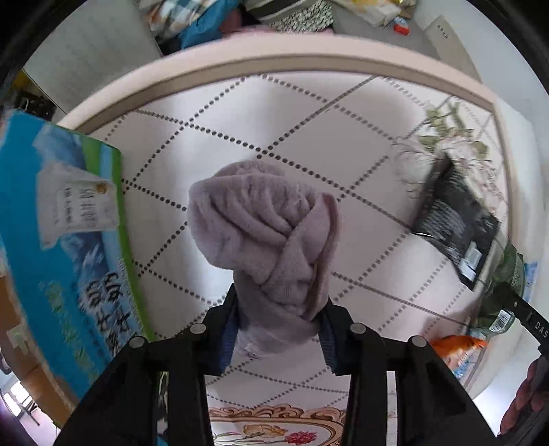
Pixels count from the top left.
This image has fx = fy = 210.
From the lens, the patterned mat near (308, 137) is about 123 millimeters away.
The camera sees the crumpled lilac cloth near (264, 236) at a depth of 81 millimeters.
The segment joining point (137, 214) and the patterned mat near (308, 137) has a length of 128 millimeters.
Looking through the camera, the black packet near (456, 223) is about 116 millimeters away.
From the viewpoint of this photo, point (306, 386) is 148 millimeters away.
